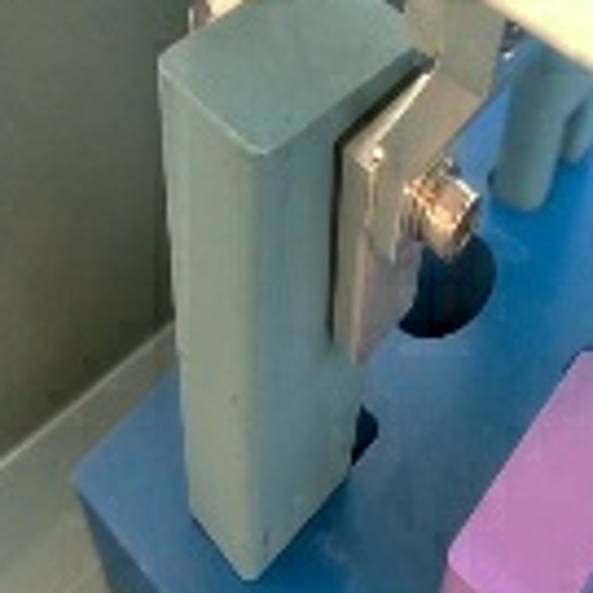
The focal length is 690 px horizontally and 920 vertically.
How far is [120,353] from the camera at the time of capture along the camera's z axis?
0.912 feet

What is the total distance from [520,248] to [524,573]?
13.8 cm

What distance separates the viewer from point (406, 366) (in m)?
0.210

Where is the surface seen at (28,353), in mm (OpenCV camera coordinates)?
(-100, 16, 252)

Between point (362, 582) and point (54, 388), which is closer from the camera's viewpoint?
point (362, 582)

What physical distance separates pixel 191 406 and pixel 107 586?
10.0 cm

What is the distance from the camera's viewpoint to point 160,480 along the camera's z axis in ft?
0.618

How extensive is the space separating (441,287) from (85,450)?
141 mm

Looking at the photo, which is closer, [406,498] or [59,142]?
[406,498]

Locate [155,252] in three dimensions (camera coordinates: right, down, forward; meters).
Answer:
(-0.057, -0.013, 0.281)

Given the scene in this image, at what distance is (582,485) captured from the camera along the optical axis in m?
0.126

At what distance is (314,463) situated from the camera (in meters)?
0.164

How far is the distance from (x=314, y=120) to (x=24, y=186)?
0.164 metres

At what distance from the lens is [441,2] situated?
107 mm

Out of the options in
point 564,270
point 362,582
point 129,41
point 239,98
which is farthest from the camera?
point 129,41

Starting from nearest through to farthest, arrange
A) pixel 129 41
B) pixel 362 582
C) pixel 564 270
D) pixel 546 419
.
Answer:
pixel 546 419 → pixel 362 582 → pixel 564 270 → pixel 129 41

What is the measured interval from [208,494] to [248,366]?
0.047 metres

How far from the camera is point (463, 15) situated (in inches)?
4.08

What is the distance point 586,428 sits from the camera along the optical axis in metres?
0.133

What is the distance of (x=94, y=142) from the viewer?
25.5 cm

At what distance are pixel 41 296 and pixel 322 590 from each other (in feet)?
0.464

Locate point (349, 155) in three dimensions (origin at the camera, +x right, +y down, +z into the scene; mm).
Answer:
(9, -17, 116)

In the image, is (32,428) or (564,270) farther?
(32,428)
